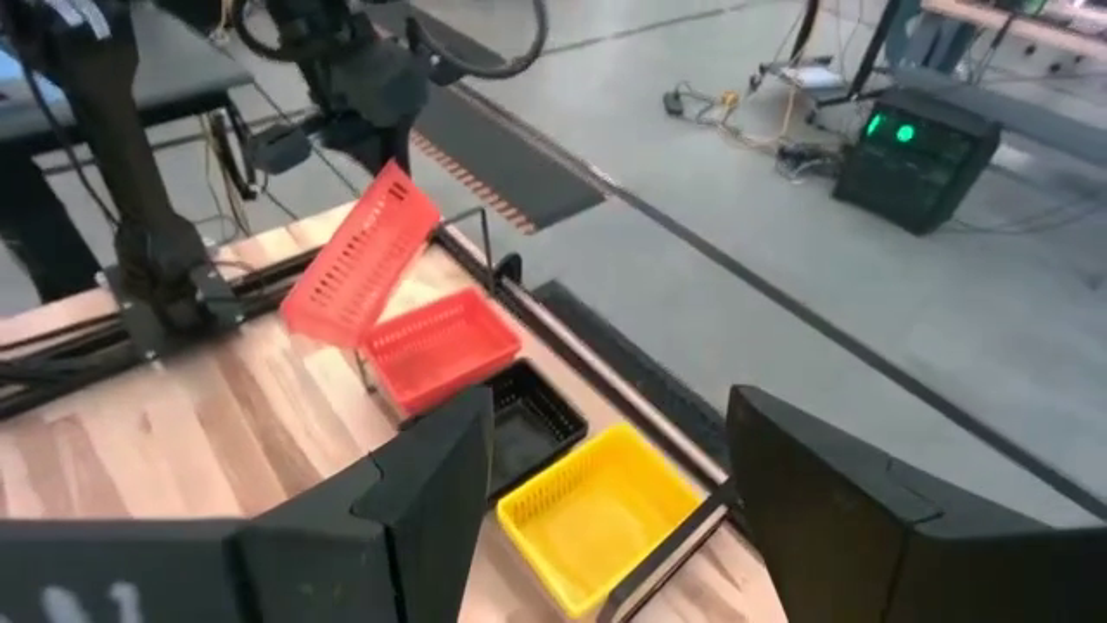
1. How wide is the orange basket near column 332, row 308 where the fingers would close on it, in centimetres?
The orange basket near column 332, row 308: about 6.3 centimetres.
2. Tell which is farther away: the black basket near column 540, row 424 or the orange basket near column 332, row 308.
It's the black basket.
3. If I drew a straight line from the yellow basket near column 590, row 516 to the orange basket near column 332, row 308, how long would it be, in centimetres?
Around 31.4 centimetres.
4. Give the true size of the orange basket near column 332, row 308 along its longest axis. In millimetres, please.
150 millimetres end to end.
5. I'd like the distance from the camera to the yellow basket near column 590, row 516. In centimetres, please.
It's roughly 55.2 centimetres from the lens.
